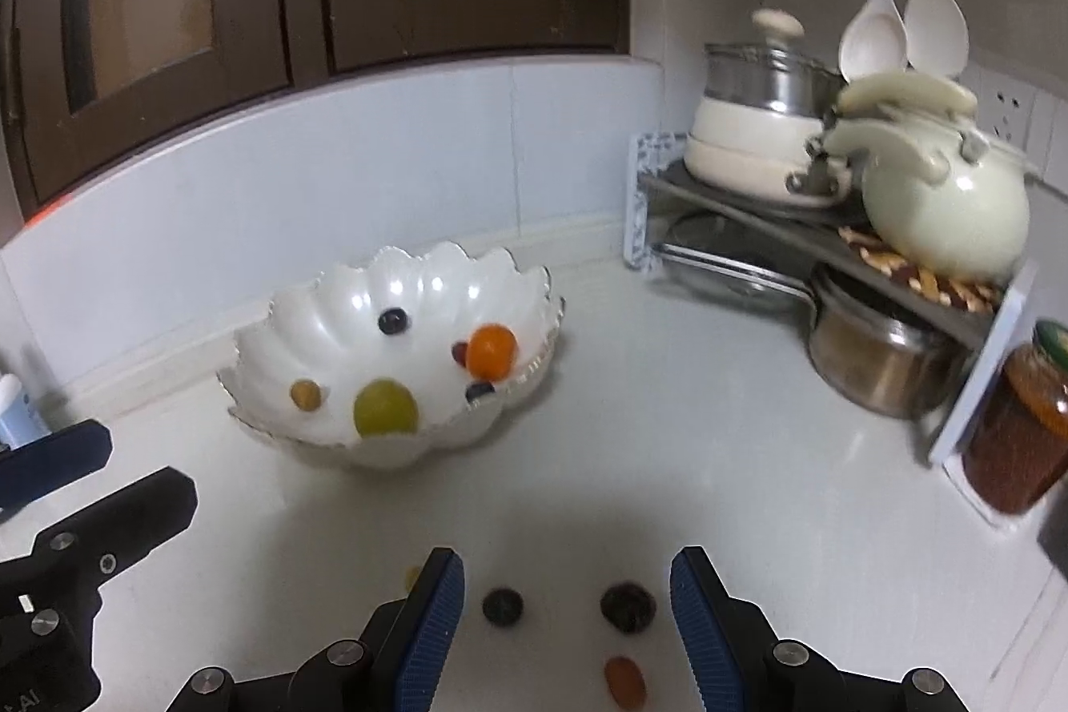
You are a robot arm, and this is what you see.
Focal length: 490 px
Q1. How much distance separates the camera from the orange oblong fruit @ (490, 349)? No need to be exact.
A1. ~37 cm

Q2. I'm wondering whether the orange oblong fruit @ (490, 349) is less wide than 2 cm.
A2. no

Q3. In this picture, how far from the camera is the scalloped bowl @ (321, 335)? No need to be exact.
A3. ~43 cm

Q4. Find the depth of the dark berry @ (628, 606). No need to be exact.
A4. ~24 cm

